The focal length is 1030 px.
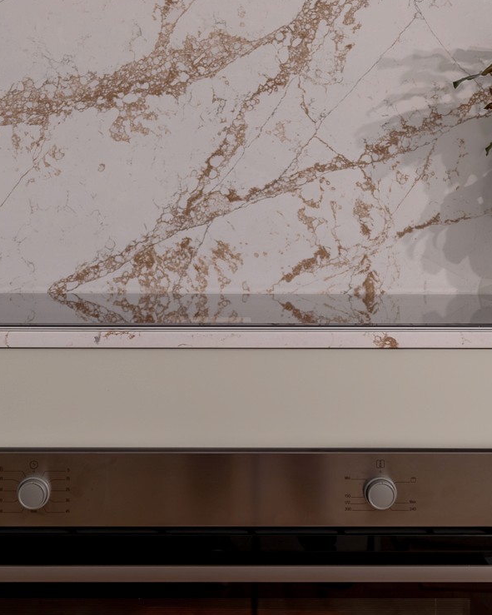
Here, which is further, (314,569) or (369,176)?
(369,176)

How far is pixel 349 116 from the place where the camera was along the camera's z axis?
6.23 feet

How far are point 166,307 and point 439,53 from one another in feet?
2.29

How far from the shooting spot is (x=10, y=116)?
6.31ft

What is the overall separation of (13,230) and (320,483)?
0.84m

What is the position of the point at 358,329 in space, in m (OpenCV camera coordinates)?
(0.15, 0.03, 1.40)

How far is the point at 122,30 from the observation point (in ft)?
6.26

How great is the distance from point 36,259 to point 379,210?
0.64 m

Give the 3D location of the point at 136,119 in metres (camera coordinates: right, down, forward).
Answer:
(-0.20, -0.35, 1.92)

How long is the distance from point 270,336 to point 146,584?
1.22 feet

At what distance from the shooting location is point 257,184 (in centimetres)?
191

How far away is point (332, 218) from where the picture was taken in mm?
1913

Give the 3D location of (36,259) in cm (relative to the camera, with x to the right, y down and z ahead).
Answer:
(-39, -9, 194)

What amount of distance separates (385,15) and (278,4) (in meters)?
0.20

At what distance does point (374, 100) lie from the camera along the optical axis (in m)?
1.89

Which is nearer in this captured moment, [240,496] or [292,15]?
[240,496]

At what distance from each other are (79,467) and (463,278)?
0.85 meters

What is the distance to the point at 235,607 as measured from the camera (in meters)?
1.42

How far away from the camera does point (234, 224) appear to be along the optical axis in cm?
192

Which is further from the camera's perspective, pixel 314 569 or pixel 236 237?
pixel 236 237

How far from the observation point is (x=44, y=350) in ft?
4.66
